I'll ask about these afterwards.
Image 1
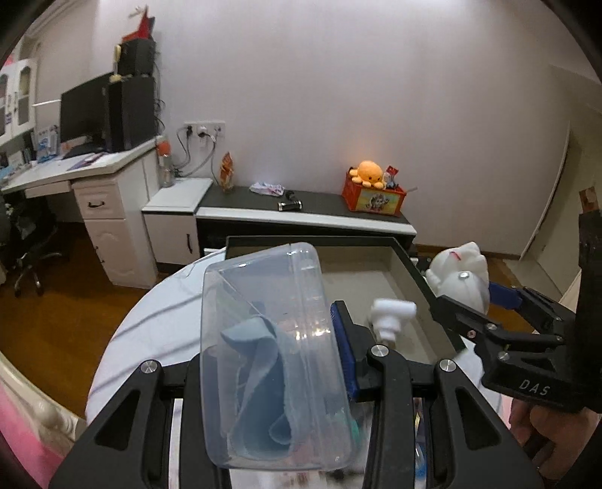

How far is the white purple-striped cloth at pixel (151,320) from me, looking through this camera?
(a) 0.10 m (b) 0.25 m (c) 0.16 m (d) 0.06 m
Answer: b
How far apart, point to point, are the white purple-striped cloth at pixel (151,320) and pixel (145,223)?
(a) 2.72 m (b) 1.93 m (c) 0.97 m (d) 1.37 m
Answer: c
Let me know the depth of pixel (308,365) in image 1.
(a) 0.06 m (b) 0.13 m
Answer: a
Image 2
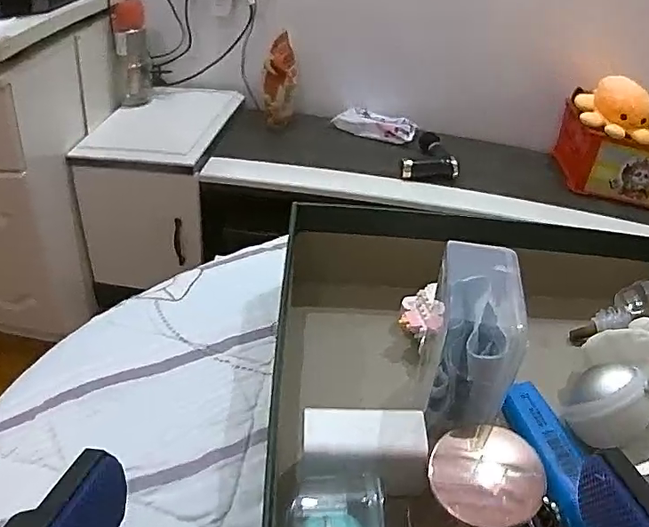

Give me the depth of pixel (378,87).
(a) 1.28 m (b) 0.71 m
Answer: a
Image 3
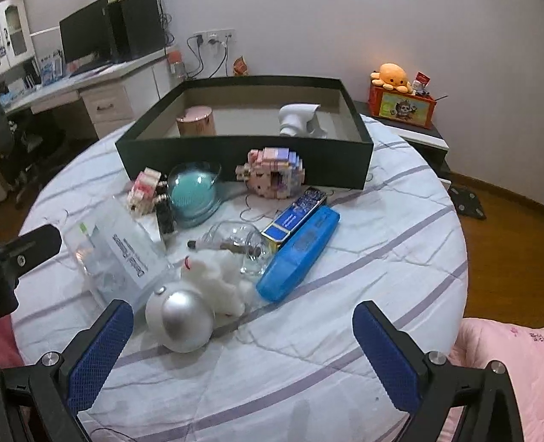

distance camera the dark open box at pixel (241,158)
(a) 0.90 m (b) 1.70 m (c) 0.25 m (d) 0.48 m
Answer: c
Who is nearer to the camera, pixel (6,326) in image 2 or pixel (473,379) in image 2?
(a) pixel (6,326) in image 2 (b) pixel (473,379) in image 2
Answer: b
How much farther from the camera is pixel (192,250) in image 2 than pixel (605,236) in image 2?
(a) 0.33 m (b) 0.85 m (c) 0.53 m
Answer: b
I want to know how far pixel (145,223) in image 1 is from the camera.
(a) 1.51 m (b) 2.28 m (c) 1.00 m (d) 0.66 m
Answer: c
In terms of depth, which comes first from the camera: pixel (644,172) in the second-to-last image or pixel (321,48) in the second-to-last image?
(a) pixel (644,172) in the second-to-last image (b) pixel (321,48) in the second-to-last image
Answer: a
